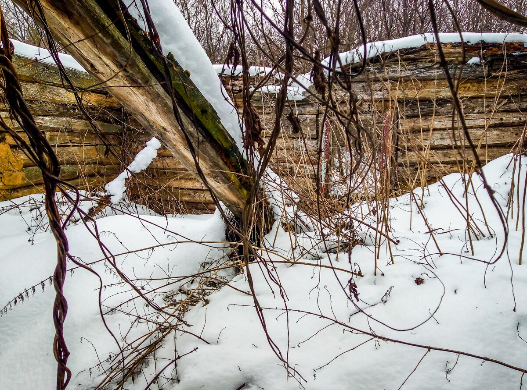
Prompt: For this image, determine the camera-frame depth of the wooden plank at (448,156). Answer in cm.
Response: 494.8cm.

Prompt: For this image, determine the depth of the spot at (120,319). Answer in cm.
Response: 276.9cm.

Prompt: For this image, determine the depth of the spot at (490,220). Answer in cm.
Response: 295.6cm.

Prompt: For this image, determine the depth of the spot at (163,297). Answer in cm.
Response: 298.4cm.

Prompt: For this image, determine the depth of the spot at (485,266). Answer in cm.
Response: 248.1cm.

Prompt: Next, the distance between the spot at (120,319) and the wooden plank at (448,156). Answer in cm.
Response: 507.6cm.

